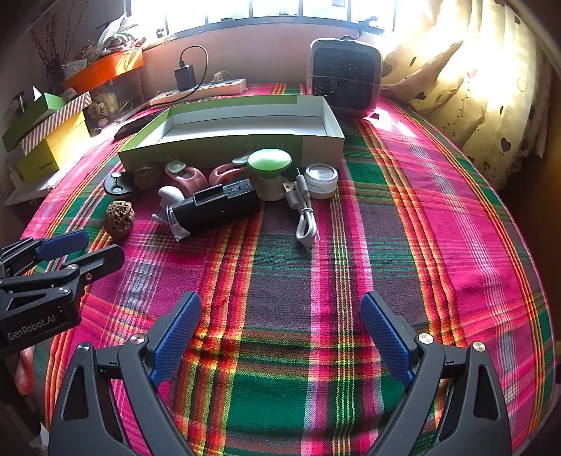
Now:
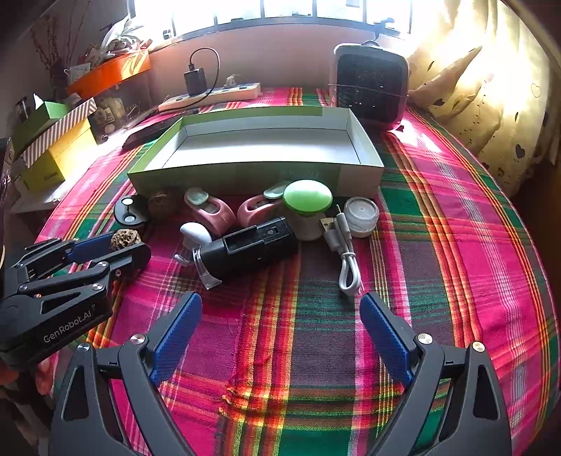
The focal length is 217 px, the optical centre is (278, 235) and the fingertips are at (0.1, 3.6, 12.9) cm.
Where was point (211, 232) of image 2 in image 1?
[185, 193]
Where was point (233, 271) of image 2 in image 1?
[200, 224]
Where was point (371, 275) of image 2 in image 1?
[330, 230]
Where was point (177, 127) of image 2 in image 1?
[164, 116]
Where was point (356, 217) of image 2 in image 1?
[315, 179]
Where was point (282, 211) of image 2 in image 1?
[247, 175]
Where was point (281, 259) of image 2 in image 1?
[245, 215]
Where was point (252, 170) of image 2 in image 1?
[224, 144]
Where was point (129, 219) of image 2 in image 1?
[116, 190]
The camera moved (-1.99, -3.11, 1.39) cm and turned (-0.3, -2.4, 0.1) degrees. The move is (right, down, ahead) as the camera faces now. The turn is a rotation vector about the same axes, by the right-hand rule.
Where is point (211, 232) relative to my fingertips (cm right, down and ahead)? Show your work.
Same point in image 1: (185, 193)
Lens distortion: too large to triangulate
Depth: about 15.7 cm
Right of the camera: about -5.0 cm
Down from the camera: about -0.2 cm
From the fingertips = (right, down, depth) - fingertips = (-5.0, -0.2, 15.7) - (0.1, 3.6, 12.9) = (-5.1, -3.8, 2.8) cm
Between the fingers? no
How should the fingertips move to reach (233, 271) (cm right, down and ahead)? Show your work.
Same point in image 1: (200, 224)
Lens distortion: small
With the camera's turn undone = (200, 224) rotated by (0.3, 2.4, -0.1) degrees = (210, 223)
Shift in y = 223 - 271 = -48 px
Pixels from centre = 223 - 235 = -12 px
Depth = (focal length * move down - pixels from centre * move ahead) / shift = (217 * (-3.11) - (-12) * 1.39) / (-48) = (-674.87 - (-16.68)) / (-48) = -658.19 / (-48) = 13.7 cm
Right of the camera: about -3.0 cm
Down from the camera: about 2.3 cm
From the fingertips = (right, down, depth) - fingertips = (-3.0, 2.3, 13.7) - (0.1, 3.6, 12.9) = (-3.1, -1.3, 0.8) cm
Between the fingers? maybe
